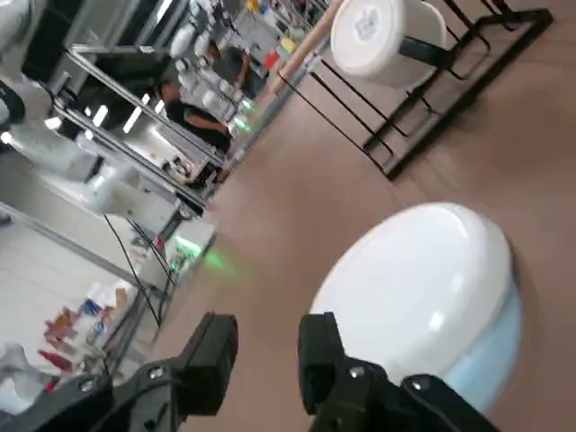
the spot at (50, 202) rearward offset from the spot at (192, 256): 426cm.
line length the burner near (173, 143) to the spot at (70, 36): No burner visible.
the white IKEA plate near (424, 280) distance from the spot at (508, 206): 9cm.
